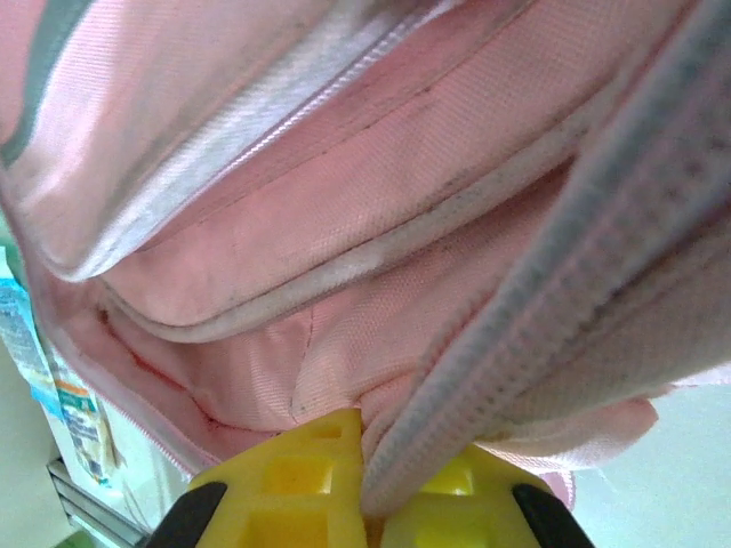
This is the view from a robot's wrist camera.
distance the point at (232, 188) to the bag at (286, 170): 1.8 centimeters
depth order the bag at (286, 170) vs the point at (29, 360) - farther: the point at (29, 360)
viewer distance to the point at (279, 131): 10.6 centimeters
